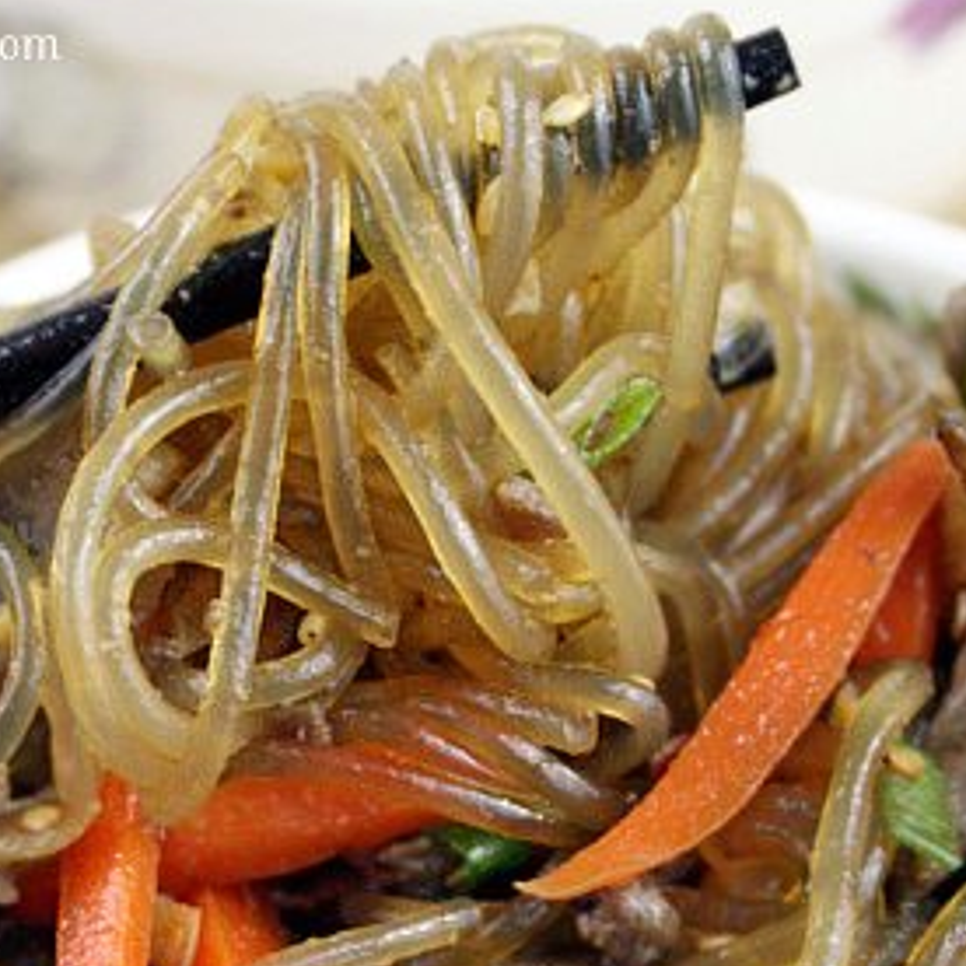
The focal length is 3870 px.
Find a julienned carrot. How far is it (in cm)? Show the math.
Location: (768, 684)
Endpoints: (579, 897), (946, 456)
Apparent span = √((946 - 579)² + (897 - 456)²) = 574 px
True span ≈ 4.3 cm
Distance from the camera = focal length × true span / apparent span = 3870 × 4.3 / 574 = 29.0 cm
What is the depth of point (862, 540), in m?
0.30
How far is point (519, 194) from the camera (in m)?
0.29
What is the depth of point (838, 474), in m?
0.31
